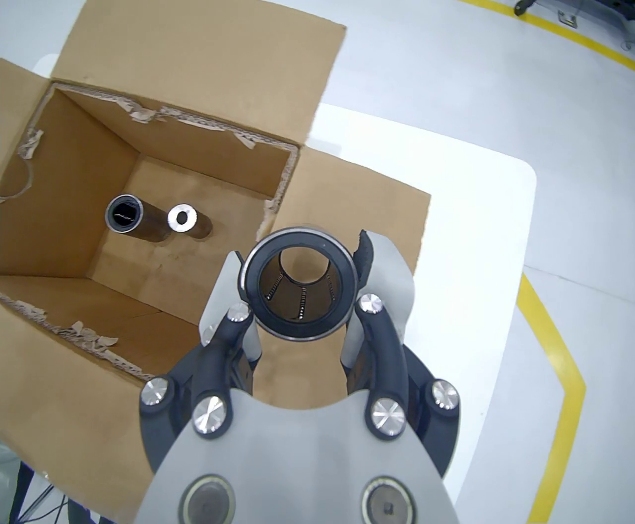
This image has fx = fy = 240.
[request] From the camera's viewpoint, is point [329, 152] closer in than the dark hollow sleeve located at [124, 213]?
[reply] Nope.
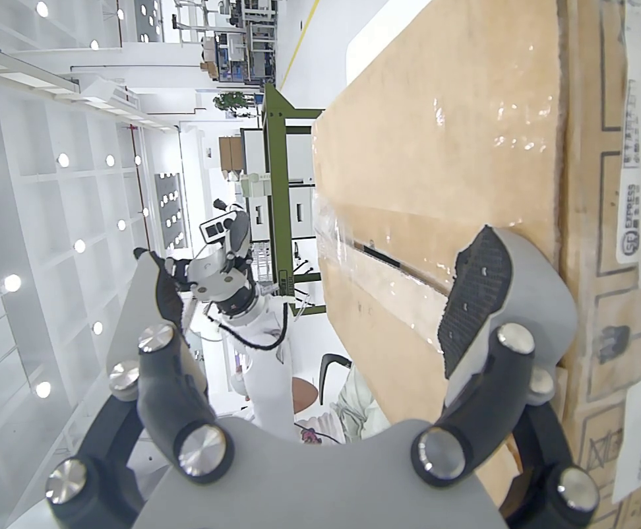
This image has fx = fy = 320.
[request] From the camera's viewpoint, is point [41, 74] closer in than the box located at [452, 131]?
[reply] Nope.
